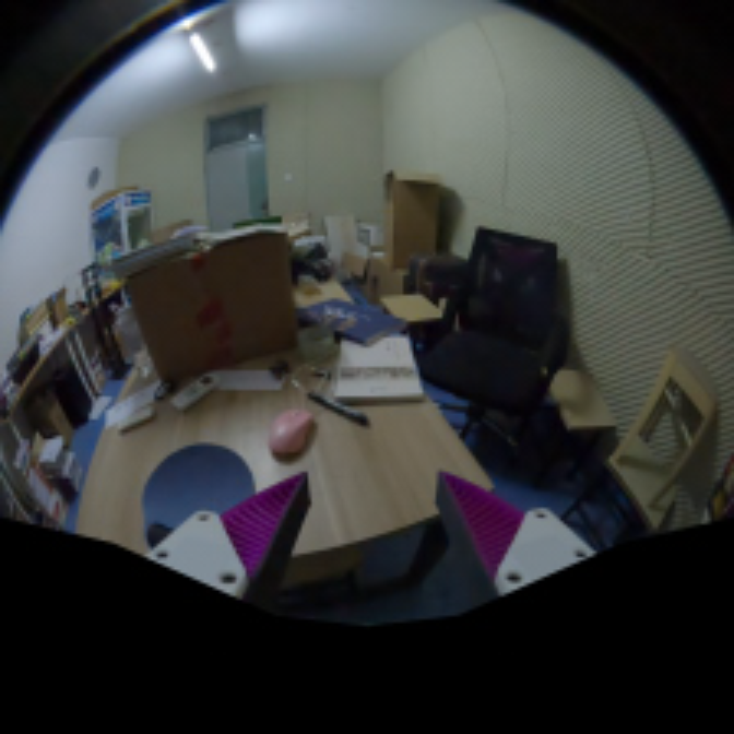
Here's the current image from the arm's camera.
Tell me how far into the scene the surface at (175, 201) sits, measured from the camera. Answer in millimeters. Roughly is fine. -> 2739 millimeters.
Which is closest to the camera between the pink mouse at (293, 430) and the surface at (286, 404)? -> The pink mouse at (293, 430).
How far does the camera sit from the cardboard box at (214, 303), in millimeters? Roughly is fine. -> 601 millimeters.
I'm trying to figure out if the wooden table at (355, 460) or the surface at (185, 329) is closer to the camera. Which? -> The wooden table at (355, 460).
Which is the closer of the two, the surface at (273, 394) or the surface at (352, 263)? -> The surface at (273, 394).
What's the camera depth reading for the surface at (561, 371), in millimeters? Roughly is fine. -> 1147 millimeters.
How much distance separates the camera from the surface at (365, 135), in millimeters? Roughly is fine. -> 3069 millimeters.
What's the as-the-crow-flies distance from the surface at (273, 394) to the pink mouse at (293, 430), in millimeters? Roughly is fine. -> 164 millimeters.
